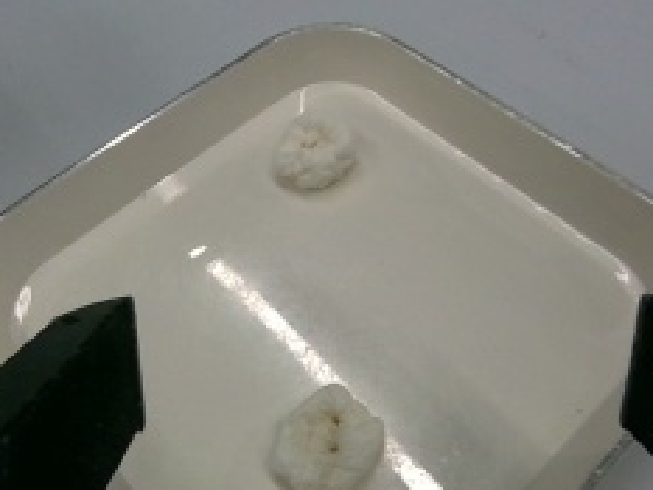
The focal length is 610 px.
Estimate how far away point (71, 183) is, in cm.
17.3
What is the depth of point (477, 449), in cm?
13.8
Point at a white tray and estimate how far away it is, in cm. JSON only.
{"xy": [432, 284], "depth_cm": 16.2}
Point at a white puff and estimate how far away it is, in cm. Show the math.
Location: (329, 443)
Opposite edges: (288, 483), (363, 407)
Apparent size = √((363 - 288)² + (483 - 407)²) = 107 px
Actual size ≈ 2.3 cm
Distance = focal length · actual size / apparent size = 610 · 2.3 / 107 = 13.1 cm
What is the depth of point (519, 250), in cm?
16.5
